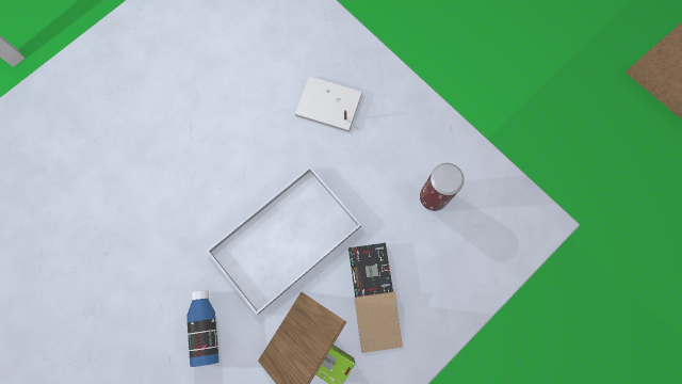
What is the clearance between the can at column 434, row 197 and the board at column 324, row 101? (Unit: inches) Approximately 7 inches.
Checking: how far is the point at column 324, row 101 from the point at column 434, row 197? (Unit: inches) Approximately 11 inches.
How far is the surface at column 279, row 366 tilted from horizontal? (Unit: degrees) Approximately 59 deg.
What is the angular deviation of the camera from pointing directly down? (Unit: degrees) Approximately 14 deg.
